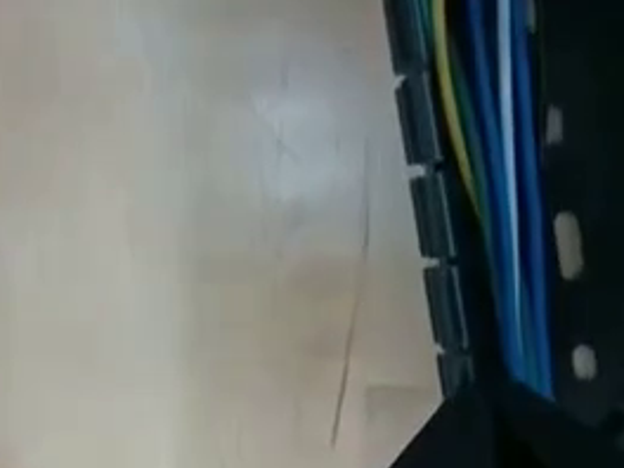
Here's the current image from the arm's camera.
Measured from the camera, point (195,384) is six inches away.
Measured point to point, point (195,384) and point (296,336) are one inch apart.
Point (69,407) is at a depth of seven inches.
From where the picture was taken, point (273,124) is about six inches away.
Point (265,358) appears at a camera distance of six inches.
The segment joining point (362,457) and point (265,358) has a length of one inch.
